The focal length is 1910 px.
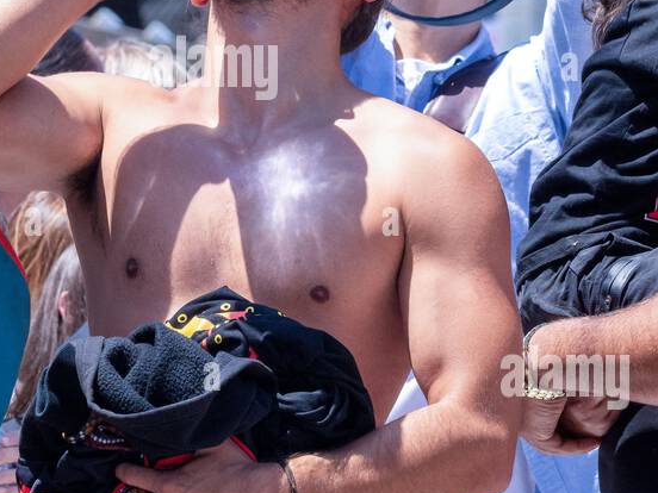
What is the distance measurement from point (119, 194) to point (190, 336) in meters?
0.46

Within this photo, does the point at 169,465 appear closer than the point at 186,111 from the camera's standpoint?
Yes

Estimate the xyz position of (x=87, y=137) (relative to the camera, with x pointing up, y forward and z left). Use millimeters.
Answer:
(177, 3098, 393)

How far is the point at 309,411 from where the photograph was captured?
2.71 m

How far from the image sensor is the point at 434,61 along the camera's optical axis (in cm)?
434

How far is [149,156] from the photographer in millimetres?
3042

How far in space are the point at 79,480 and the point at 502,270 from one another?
70 centimetres

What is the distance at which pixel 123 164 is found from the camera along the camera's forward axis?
3048mm

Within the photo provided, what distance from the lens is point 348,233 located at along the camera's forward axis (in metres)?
2.90

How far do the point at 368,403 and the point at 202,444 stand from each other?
0.32 metres

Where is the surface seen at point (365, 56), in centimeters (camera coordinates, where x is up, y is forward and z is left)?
(37, 374, -7)

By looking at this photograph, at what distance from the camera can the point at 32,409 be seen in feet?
8.72

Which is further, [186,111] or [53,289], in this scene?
[53,289]

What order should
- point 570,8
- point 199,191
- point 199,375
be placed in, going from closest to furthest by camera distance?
point 199,375, point 199,191, point 570,8

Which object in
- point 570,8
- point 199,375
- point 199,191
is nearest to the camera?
point 199,375

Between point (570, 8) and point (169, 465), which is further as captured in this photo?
point (570, 8)

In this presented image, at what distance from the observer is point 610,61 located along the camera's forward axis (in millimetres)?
3163

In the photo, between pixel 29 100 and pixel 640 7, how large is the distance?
102 cm

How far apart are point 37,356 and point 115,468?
4.81 feet

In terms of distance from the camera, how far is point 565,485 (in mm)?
3783

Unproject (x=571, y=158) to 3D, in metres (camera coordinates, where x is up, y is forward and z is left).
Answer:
(0.14, 3.16, -0.40)

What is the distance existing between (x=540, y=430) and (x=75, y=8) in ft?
3.20

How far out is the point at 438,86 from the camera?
4.21 meters
